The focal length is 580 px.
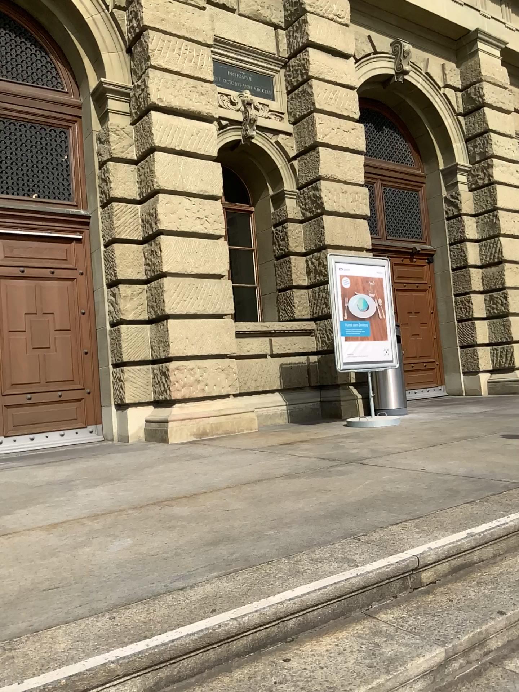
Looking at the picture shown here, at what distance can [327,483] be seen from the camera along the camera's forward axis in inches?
135

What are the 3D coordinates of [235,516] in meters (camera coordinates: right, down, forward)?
(-0.11, 0.87, 2.83)

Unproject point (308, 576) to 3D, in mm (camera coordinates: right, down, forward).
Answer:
(170, 808, 1962)

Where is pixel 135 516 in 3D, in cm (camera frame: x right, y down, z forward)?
(-64, 92, 299)

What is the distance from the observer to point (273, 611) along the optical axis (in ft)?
5.71

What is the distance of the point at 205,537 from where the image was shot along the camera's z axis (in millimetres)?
2488

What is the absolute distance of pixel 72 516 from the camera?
3146 mm

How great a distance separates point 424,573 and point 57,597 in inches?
52.5

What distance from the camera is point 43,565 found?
7.54ft

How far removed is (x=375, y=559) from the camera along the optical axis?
6.81ft

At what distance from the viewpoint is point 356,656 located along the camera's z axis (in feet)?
5.53

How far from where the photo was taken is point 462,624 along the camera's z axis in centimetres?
185

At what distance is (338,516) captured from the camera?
2697 mm

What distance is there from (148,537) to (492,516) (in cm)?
148

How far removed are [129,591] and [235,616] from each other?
0.44 meters
